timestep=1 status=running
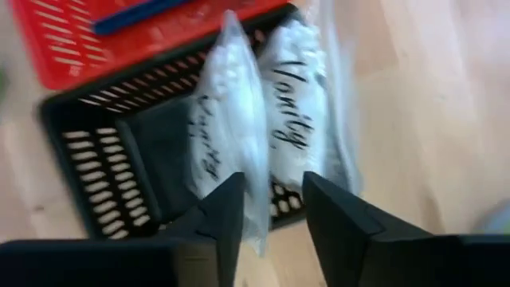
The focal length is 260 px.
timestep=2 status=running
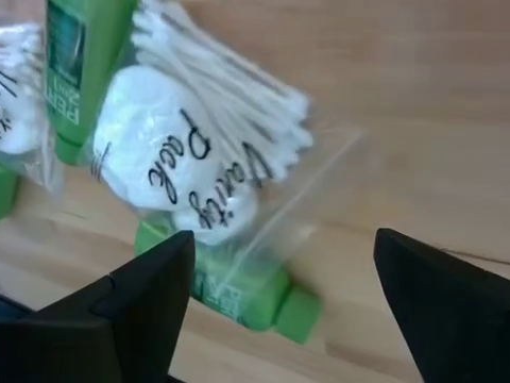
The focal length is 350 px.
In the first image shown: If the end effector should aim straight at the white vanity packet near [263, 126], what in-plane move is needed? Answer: left by 0.3 in, up by 0.9 in
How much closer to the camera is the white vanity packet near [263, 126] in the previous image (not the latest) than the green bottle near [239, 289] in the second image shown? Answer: 1.8 in
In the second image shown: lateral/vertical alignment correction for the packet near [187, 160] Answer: left by 1.6 in, up by 0.7 in
